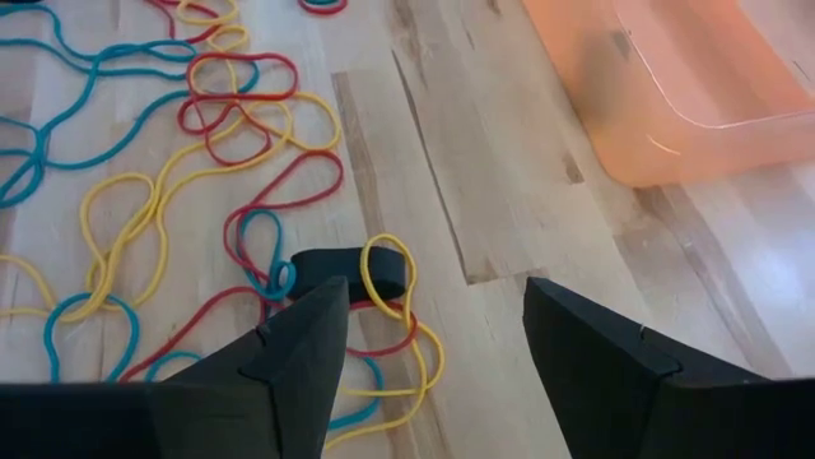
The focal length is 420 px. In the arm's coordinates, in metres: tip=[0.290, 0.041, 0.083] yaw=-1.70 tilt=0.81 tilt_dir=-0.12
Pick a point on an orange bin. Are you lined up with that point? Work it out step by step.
Orange bin: pixel (685, 72)
Spot straight below the gripper: (428, 355)
Gap right in the picture: about 0.180 m
Gap up in the picture: about 0.189 m
Picture right, in the arm's axes = (cos(yaw), sin(yaw)) = (cos(-1.70), sin(-1.70)) = (-0.129, -0.992)
Picture up, in the arm's axes = (-sin(yaw), cos(yaw)) = (0.992, -0.129)
Move = gap right * picture right + gap up * picture up = 0.180 * (-0.129, -0.992) + 0.189 * (0.992, -0.129) = (0.164, -0.203) m
New position = tip + move = (0.290, 0.041) + (0.164, -0.203) = (0.454, -0.162) m
Distance to move = sqrt(0.164^2 + (-0.203)^2) = 0.261 m
Lined up (within 0.02 m)? 0.261 >= 0.02, so no
